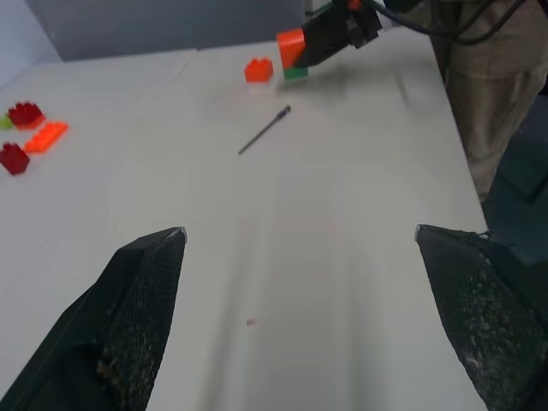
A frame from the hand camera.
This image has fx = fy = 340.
the small orange brick width estimate: 4.3 centimetres
